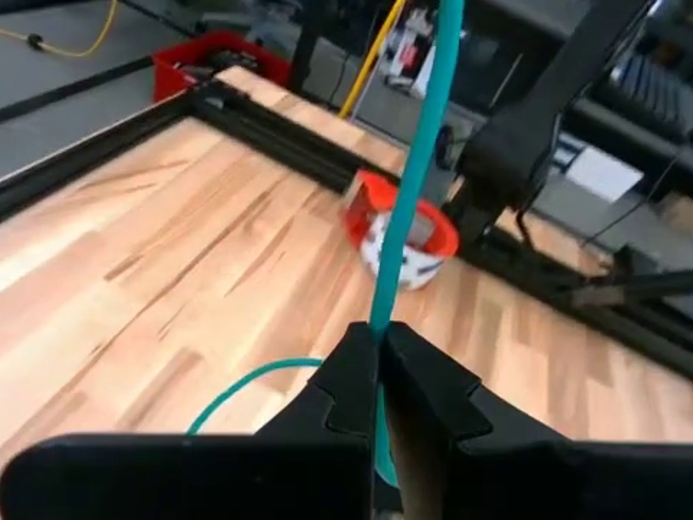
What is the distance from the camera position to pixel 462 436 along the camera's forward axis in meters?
0.058

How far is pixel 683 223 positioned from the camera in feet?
9.783

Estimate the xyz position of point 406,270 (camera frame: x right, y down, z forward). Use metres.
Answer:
(0.058, 0.011, 0.464)

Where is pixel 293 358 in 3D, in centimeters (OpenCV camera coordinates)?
(-4.3, 8.1, 37.9)

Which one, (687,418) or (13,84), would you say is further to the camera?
(13,84)

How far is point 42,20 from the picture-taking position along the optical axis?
219.5cm

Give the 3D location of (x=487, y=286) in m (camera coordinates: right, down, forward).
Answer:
(0.159, 0.031, 0.540)

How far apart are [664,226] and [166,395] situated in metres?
3.499

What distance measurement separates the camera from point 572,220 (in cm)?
267.5

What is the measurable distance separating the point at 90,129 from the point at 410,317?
5.757ft

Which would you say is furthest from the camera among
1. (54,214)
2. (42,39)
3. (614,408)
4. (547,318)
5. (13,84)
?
(42,39)

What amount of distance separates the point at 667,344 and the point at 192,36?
2765 mm

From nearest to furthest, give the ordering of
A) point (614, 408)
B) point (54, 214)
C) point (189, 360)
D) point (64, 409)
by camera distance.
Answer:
point (64, 409) → point (189, 360) → point (54, 214) → point (614, 408)

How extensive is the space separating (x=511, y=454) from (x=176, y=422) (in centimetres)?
31.0

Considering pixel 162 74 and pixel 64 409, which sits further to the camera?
pixel 162 74

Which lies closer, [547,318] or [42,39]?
[547,318]

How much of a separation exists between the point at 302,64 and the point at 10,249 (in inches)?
79.03

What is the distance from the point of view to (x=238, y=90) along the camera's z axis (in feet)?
2.010

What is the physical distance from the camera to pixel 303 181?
22.06 inches

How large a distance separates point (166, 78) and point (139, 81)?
25.6 centimetres

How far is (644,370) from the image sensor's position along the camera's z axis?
536 mm

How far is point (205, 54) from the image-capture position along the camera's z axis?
221.0cm

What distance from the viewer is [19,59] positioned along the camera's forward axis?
1.914 metres
